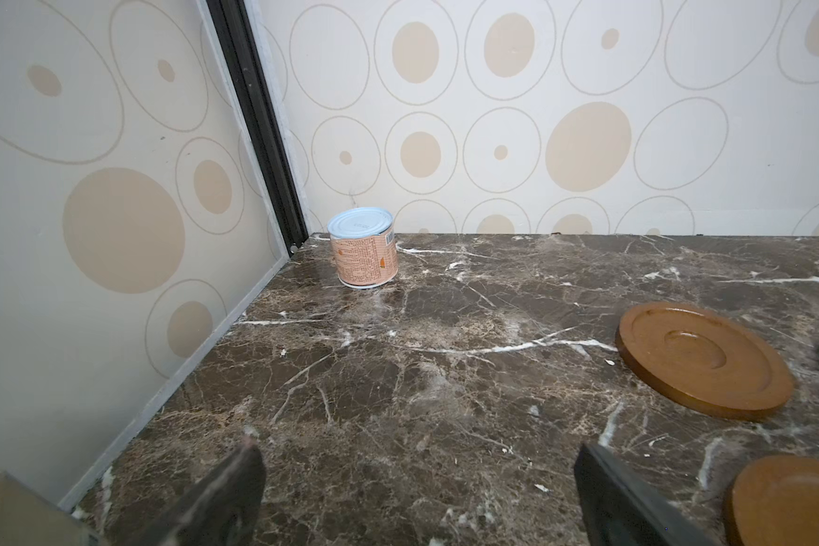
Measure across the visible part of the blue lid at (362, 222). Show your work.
Real size ≈ 7.5 cm
Edge pixels: (328, 222), (391, 222)
Size in the image = 391 − 328 = 63 px
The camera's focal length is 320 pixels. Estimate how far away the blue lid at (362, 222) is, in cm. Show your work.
Depth = focal length × real size ÷ size in the image = 320 × 7.5 ÷ 63 = 38.1 cm
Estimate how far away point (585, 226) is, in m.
0.469
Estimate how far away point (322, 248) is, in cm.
44.8
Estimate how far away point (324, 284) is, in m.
0.376
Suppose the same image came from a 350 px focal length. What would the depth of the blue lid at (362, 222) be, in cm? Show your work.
Depth = focal length × real size ÷ size in the image = 350 × 7.5 ÷ 63 = 41.7 cm
